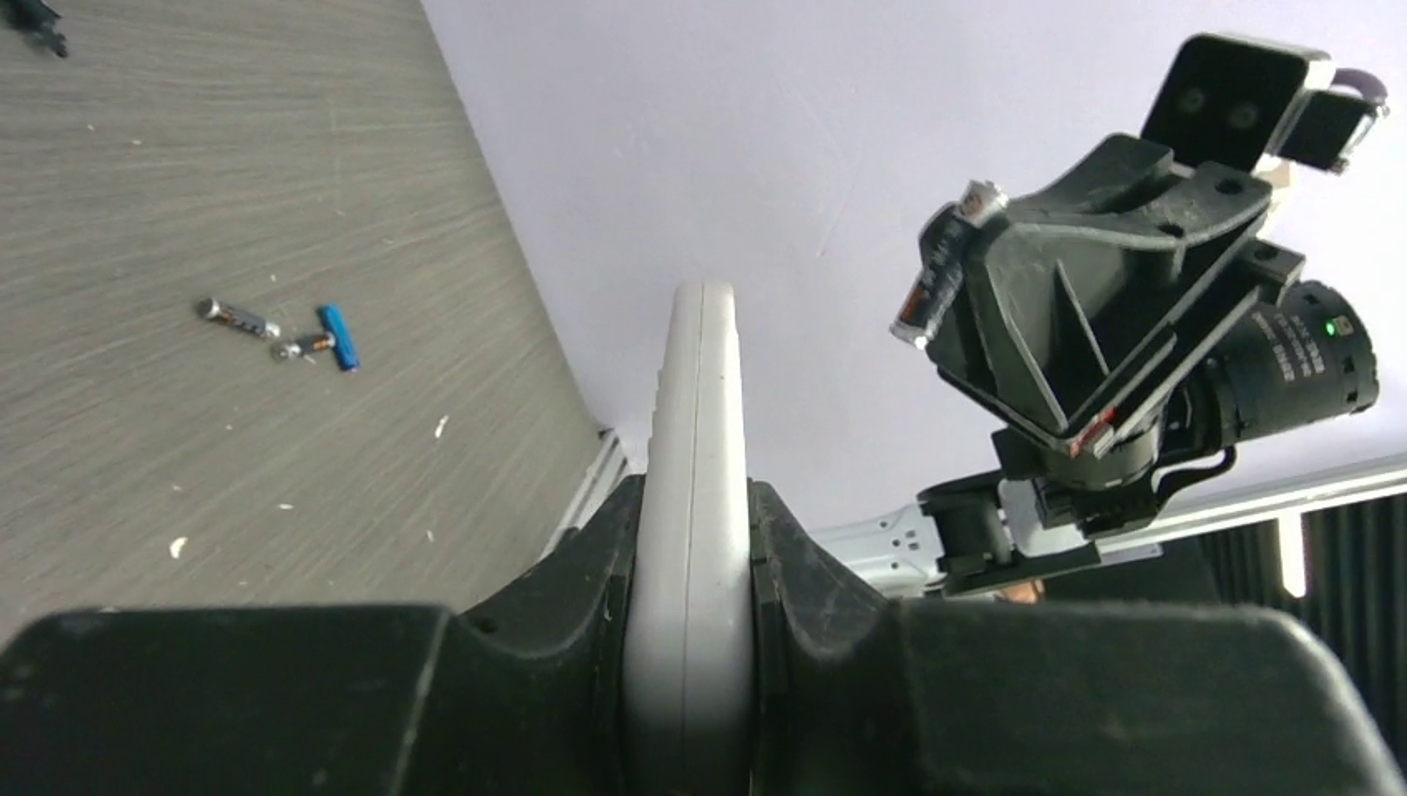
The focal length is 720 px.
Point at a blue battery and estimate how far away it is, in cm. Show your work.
Location: (329, 314)
Edges: (326, 306), (352, 371)
Span in the image = √((352 − 326)² + (371 − 306)²) = 70 px
Actual span ≈ 4.4 cm
Depth = focal length × actual span ÷ span in the image = 720 × 4.4 ÷ 70 = 45.3 cm
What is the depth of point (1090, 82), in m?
0.707
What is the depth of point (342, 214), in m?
0.500
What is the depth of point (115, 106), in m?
0.351
